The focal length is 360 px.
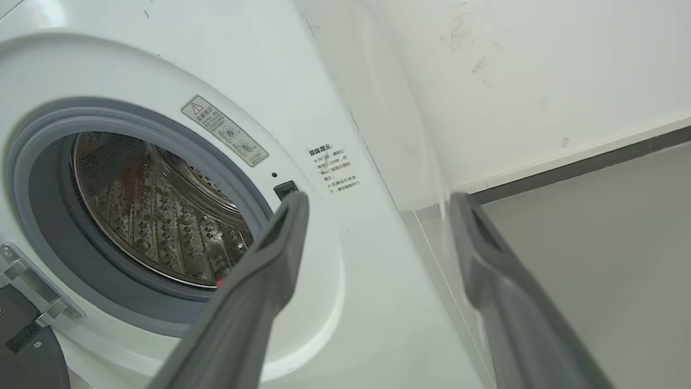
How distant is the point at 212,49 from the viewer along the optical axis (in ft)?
0.93

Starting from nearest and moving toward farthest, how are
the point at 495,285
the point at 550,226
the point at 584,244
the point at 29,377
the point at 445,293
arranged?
1. the point at 495,285
2. the point at 445,293
3. the point at 29,377
4. the point at 584,244
5. the point at 550,226

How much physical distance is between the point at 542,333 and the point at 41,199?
0.57 m

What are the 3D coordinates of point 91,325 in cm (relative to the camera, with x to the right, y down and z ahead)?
(-37.6, 19.4, 55.1)

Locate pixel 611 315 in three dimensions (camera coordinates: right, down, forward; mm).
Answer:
(459, 209, 580)

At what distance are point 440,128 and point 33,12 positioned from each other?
81.4 centimetres

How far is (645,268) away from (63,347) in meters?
0.98

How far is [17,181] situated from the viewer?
42.0cm

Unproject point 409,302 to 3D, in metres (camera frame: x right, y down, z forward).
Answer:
(0.070, 0.119, 0.394)

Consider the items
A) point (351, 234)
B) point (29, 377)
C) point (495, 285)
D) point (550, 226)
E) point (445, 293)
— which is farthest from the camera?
point (550, 226)

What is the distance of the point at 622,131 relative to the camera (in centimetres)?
82.2

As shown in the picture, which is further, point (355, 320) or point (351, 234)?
point (355, 320)

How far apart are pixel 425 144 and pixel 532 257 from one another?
352 mm

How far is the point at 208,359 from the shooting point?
64 millimetres

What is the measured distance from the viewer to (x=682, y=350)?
0.48m

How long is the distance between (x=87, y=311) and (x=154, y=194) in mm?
323

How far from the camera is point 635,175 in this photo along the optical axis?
81.0cm

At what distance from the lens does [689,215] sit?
651mm

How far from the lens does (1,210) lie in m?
0.46

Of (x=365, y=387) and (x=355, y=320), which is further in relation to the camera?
(x=365, y=387)

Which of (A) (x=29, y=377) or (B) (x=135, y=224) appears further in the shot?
(B) (x=135, y=224)

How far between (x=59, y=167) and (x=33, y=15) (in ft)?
0.78

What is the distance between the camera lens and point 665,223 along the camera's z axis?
664 mm
